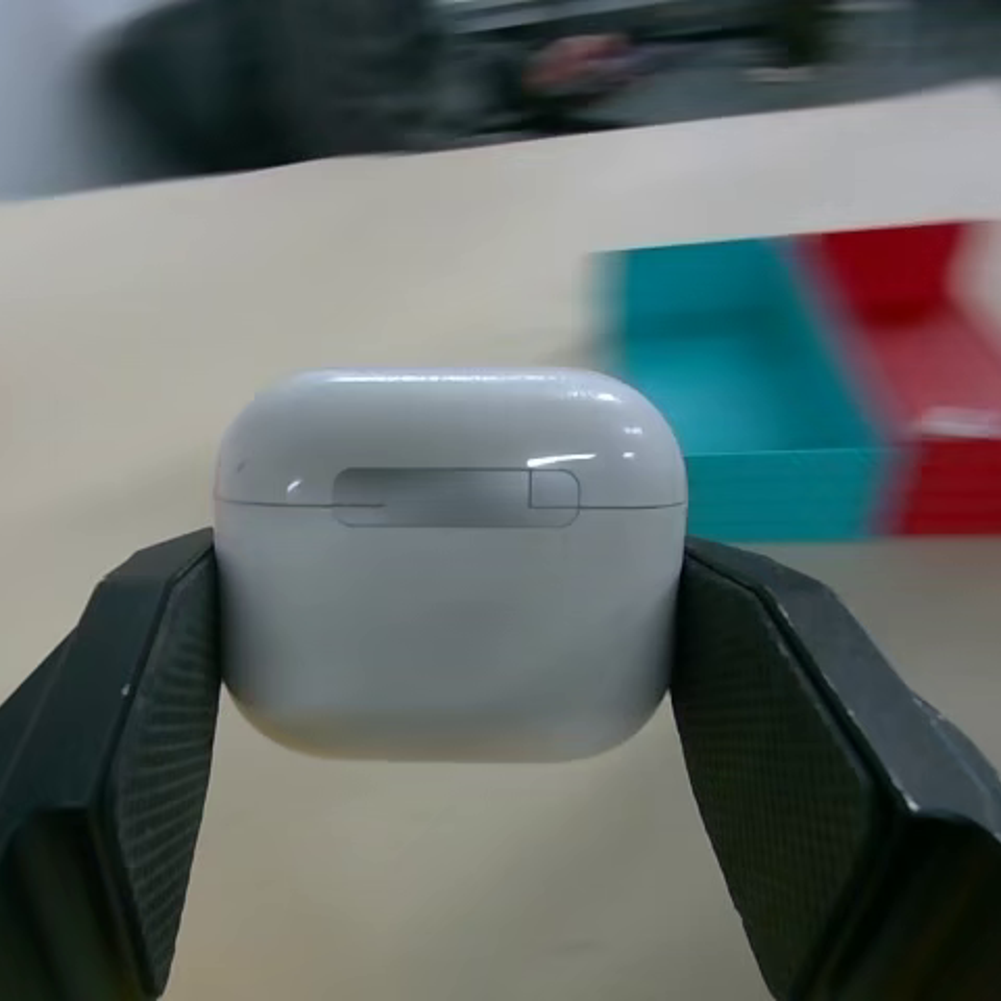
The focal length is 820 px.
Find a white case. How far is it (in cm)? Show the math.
Position in the image: (451, 562)
Endpoints: (220, 566), (680, 566)
Size in the image = 680 - 220 = 460 px
Physical size: about 5.0 cm
Distance from the camera = focal length * physical size / size in the image = 820 * 5.0 / 460 = 8.9 cm
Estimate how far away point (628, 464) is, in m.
0.085
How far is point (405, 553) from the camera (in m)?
0.087
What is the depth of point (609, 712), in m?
0.088
